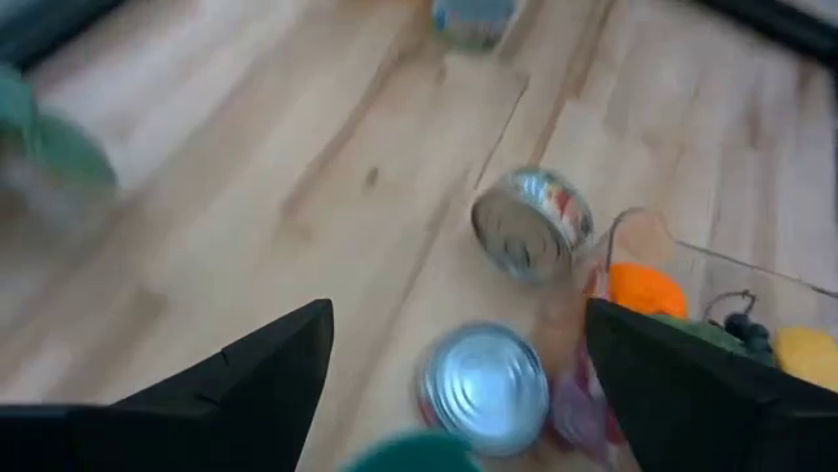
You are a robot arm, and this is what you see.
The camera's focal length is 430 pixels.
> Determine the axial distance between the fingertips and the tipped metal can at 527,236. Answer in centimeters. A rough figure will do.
19 cm
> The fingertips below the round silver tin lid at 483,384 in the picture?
no
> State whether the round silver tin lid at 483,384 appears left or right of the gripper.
right
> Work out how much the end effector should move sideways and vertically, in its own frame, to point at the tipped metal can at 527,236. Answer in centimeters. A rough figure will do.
6 cm right / 4 cm down
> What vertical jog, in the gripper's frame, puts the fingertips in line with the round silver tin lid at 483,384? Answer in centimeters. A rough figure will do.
13 cm down
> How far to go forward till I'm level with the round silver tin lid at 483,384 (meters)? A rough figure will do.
0.13 m
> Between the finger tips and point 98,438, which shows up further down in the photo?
point 98,438
